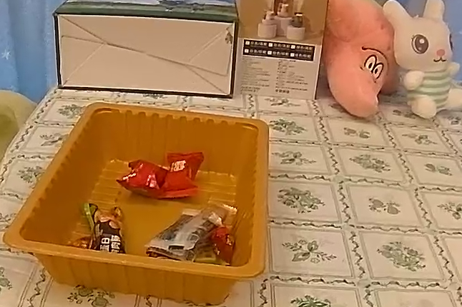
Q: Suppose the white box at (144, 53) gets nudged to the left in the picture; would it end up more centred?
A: no
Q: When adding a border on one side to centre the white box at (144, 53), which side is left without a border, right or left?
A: right
